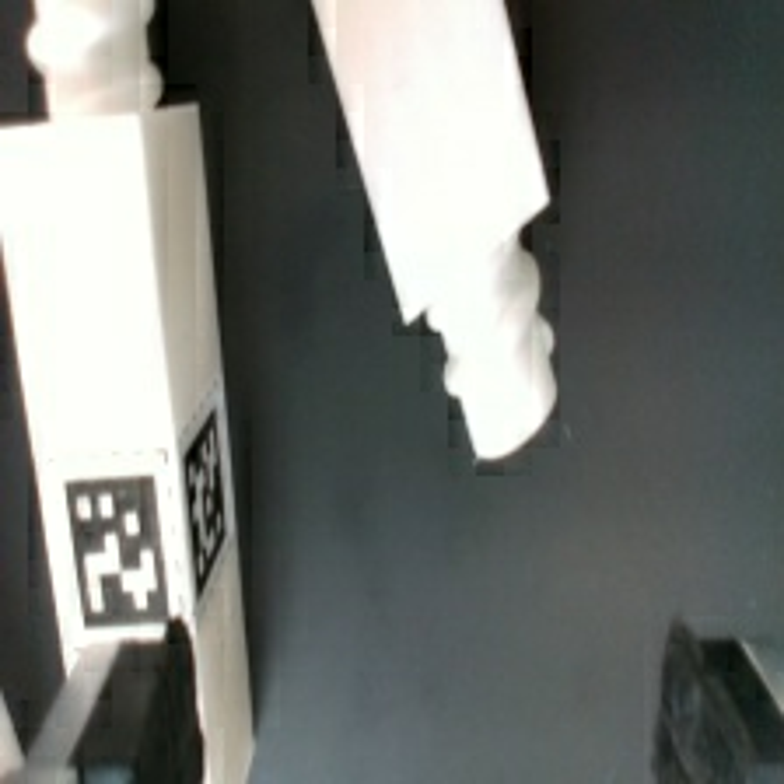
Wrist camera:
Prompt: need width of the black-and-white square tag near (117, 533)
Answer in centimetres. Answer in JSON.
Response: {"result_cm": 1.9}

